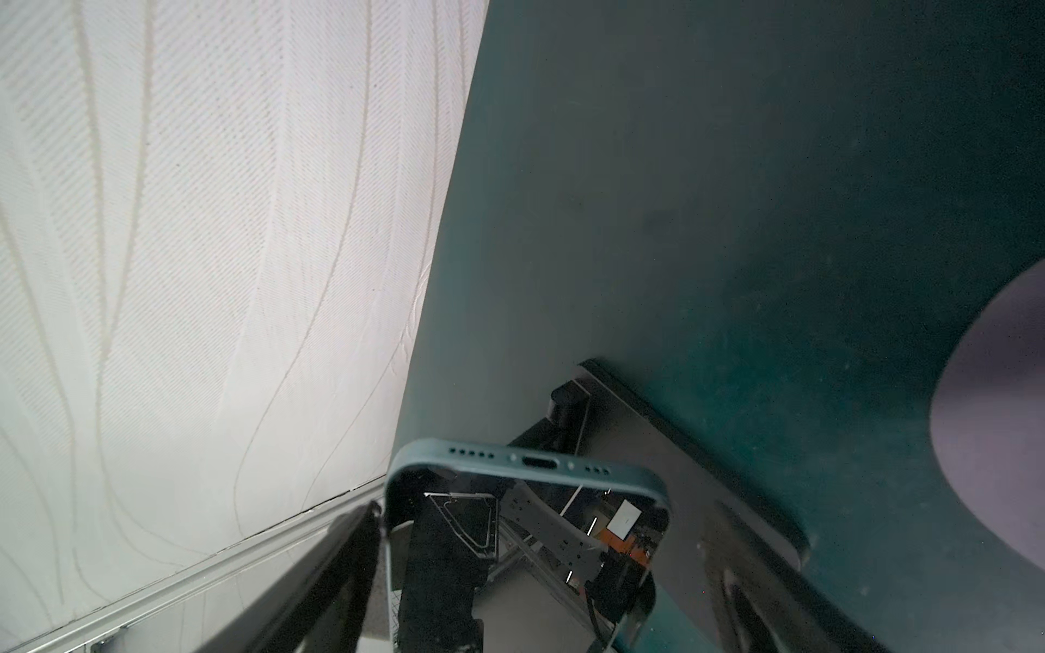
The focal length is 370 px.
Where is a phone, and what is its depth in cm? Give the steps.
Pixel: (546, 538)
Endpoints: (385, 546), (657, 546)
Span in the image = 657 - 385 = 272 px
Actual span ~ 7.0 cm
Depth = focal length * actual span / span in the image = 370 * 7.0 / 272 = 9.5 cm
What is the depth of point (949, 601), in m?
0.100
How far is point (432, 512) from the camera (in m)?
0.090
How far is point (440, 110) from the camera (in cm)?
25.0
